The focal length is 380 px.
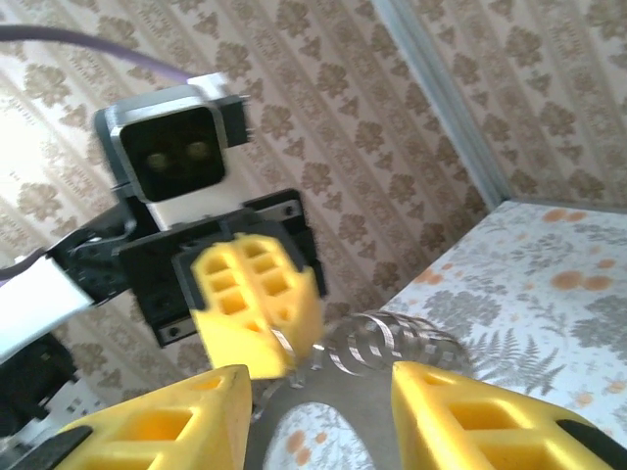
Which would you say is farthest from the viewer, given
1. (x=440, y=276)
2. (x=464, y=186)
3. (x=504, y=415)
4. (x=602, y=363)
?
(x=464, y=186)

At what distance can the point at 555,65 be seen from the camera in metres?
0.574

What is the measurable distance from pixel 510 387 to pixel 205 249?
467 mm

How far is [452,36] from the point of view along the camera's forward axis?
2.320ft

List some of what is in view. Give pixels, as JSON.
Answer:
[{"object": "rings", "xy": [387, 340]}]

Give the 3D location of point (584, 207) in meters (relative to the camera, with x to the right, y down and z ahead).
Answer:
(0.482, -0.050, 0.681)

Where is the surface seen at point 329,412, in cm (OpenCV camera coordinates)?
(2.3, 30.1, 64.4)

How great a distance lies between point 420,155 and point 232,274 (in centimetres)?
75.4

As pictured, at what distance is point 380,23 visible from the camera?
76.9 centimetres

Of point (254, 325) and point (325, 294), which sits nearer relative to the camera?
point (254, 325)

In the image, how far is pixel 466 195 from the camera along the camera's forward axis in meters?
0.890

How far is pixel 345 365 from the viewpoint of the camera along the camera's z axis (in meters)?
0.141

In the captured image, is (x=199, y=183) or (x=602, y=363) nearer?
(x=199, y=183)

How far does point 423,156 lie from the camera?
84.4 cm

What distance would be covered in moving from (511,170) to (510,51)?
27.7 centimetres

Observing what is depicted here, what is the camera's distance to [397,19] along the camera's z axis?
75.3 centimetres

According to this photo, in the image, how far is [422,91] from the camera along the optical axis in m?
0.817

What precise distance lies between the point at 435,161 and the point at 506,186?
0.572ft
